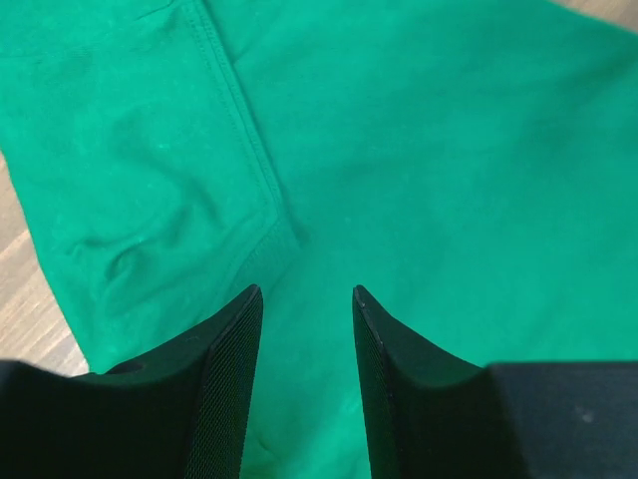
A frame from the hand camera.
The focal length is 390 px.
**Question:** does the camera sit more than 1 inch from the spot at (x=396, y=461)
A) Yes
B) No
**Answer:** A)

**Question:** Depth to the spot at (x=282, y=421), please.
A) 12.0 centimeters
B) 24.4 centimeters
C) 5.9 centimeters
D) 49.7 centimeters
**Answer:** B)

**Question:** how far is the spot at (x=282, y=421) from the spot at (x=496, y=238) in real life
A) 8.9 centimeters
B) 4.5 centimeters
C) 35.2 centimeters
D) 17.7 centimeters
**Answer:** D)

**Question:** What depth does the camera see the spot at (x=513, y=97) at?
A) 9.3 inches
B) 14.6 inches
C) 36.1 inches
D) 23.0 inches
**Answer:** A)

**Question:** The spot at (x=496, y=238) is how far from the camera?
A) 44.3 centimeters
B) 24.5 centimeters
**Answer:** B)

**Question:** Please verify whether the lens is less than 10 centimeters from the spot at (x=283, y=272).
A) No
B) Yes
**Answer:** A)

